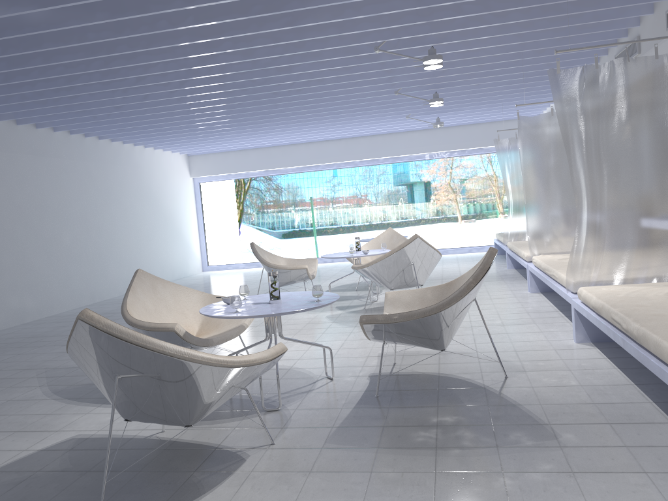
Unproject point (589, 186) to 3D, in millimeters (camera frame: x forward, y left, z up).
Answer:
(3861, -1704, 429)

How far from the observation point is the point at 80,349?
2255 millimetres

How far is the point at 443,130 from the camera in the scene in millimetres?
11049

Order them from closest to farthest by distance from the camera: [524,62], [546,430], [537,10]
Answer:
[546,430] → [537,10] → [524,62]

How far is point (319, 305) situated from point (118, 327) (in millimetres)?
1236

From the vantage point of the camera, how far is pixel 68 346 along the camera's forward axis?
2306mm

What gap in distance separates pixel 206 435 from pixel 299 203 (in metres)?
10.9

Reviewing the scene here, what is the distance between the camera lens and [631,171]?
3.83 m

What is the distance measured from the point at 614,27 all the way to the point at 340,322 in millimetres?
3658

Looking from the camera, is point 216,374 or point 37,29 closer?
point 216,374

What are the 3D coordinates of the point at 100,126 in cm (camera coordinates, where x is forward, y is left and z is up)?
(781, 316, 168)

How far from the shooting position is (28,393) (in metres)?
3.88

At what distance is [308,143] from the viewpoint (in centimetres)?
1156

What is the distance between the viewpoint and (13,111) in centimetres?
645

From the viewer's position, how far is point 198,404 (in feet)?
7.57

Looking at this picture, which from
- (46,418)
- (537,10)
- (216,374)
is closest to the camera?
(216,374)

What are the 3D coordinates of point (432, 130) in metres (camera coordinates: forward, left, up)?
(11.09, -1.89, 2.31)

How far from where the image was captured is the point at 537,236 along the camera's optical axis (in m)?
6.10

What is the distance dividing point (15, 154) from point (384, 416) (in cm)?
635

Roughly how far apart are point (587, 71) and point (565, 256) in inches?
89.6

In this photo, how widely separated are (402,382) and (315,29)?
115 inches

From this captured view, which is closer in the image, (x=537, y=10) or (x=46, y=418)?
(x=46, y=418)

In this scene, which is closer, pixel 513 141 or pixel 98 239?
pixel 513 141
